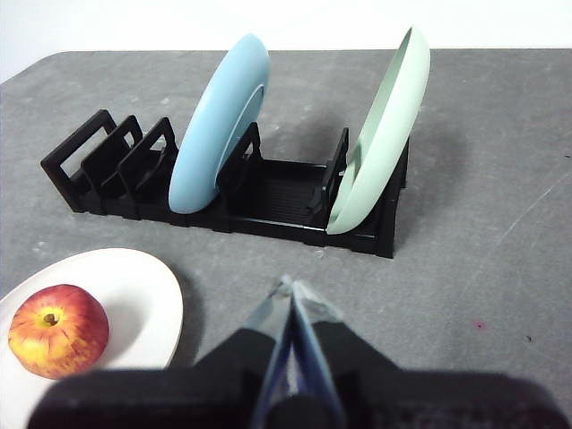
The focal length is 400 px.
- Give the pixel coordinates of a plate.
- x=143, y=294
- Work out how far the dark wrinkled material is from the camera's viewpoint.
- I'd need a view that shows the dark wrinkled material, and this one doesn't.
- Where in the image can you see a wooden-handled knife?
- I can't spot any wooden-handled knife.
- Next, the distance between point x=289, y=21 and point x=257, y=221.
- Roughly 48.1 centimeters in a straight line.
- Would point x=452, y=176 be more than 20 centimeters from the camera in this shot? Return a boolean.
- true
